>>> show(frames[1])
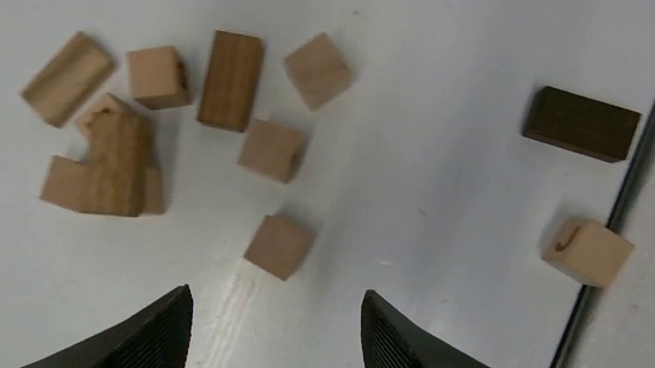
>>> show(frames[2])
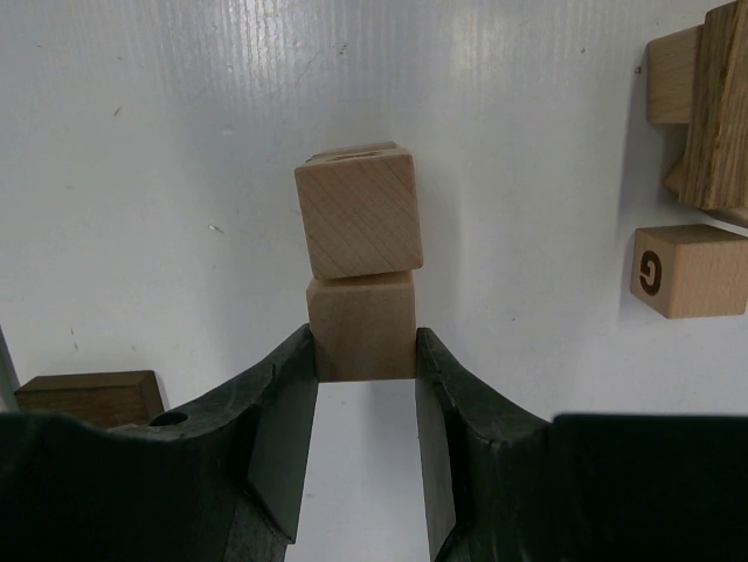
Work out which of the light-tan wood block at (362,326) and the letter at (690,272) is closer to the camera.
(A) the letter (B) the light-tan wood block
(B)
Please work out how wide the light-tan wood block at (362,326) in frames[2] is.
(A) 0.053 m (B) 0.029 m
(B)
